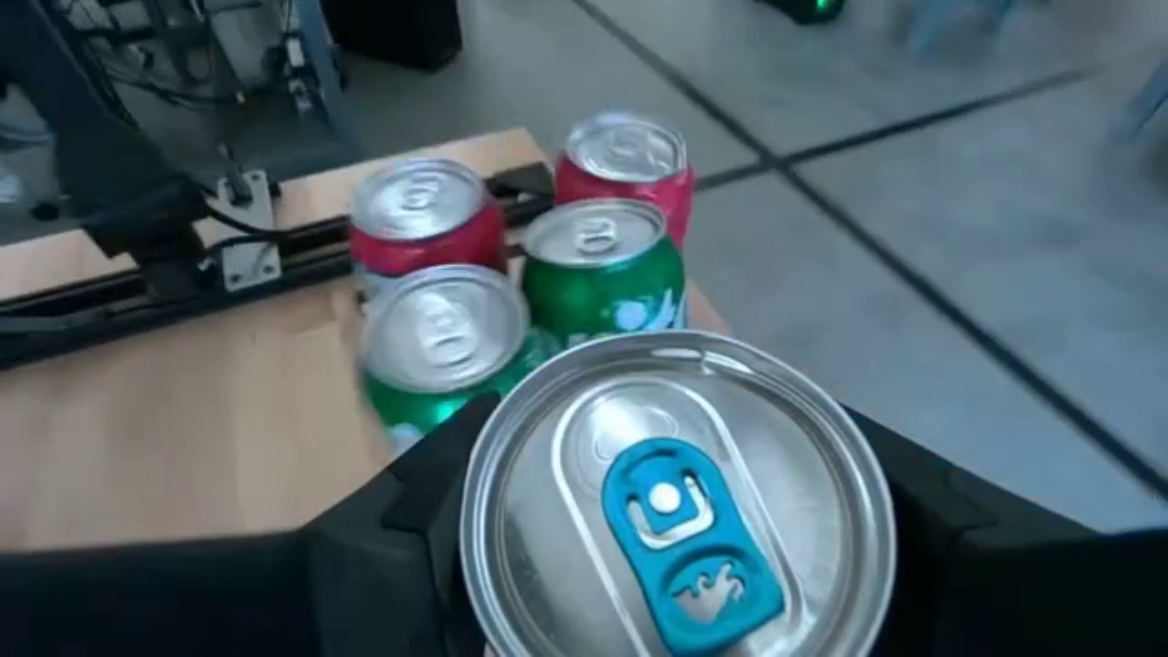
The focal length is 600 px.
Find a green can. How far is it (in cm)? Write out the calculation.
Location: (451, 345)
Opposite edges: (364, 386), (521, 297)
Span in pixels = √((521 − 364)² + (386 − 297)²) = 180 px
Actual span ≈ 5.8 cm
Depth = focal length × actual span ÷ span in pixels = 600 × 5.8 ÷ 180 = 19.3 cm
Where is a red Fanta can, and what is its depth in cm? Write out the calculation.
Location: (623, 161)
Opposite edges: (567, 146), (693, 195)
Span in pixels = √((693 − 567)² + (195 − 146)²) = 135 px
Actual span ≈ 6.0 cm
Depth = focal length × actual span ÷ span in pixels = 600 × 6.0 ÷ 135 = 26.7 cm
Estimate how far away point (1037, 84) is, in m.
2.467
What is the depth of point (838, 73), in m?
2.539
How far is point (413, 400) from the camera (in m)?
0.183
